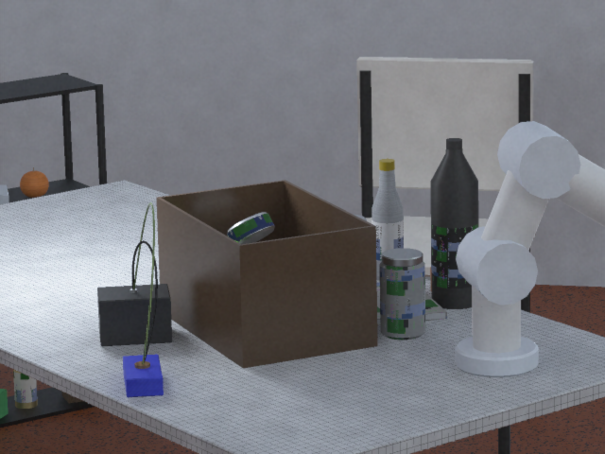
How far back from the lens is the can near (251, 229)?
4.76 metres

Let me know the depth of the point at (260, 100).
7.39 metres

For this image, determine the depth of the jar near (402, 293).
4.63 metres

